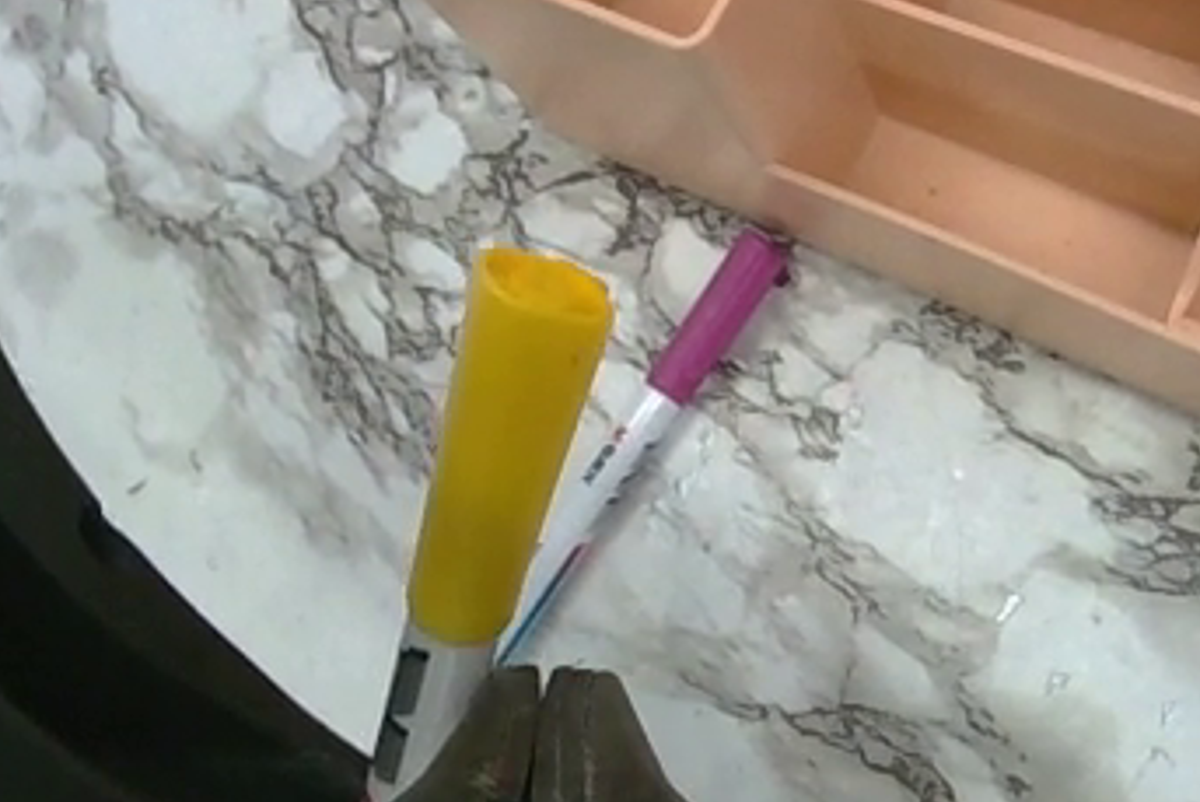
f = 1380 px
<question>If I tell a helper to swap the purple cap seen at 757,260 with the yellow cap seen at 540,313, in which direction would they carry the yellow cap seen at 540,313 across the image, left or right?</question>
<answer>right</answer>
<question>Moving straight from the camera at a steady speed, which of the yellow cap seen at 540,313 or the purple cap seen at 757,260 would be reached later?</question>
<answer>the purple cap</answer>
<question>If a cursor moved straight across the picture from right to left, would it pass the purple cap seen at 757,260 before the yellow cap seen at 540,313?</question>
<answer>yes</answer>
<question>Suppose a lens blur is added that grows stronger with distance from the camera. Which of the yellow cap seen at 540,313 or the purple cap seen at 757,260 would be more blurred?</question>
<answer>the purple cap</answer>
